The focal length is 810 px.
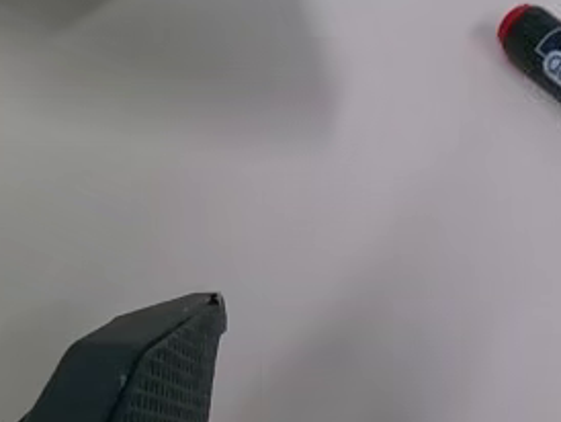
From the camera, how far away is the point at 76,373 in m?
0.074

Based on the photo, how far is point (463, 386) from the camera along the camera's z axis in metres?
0.157

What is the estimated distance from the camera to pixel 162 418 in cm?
7.9

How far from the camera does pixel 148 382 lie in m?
0.076

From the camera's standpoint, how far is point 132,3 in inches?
10.40

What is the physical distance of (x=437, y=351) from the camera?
0.534 ft

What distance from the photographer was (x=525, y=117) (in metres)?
0.232
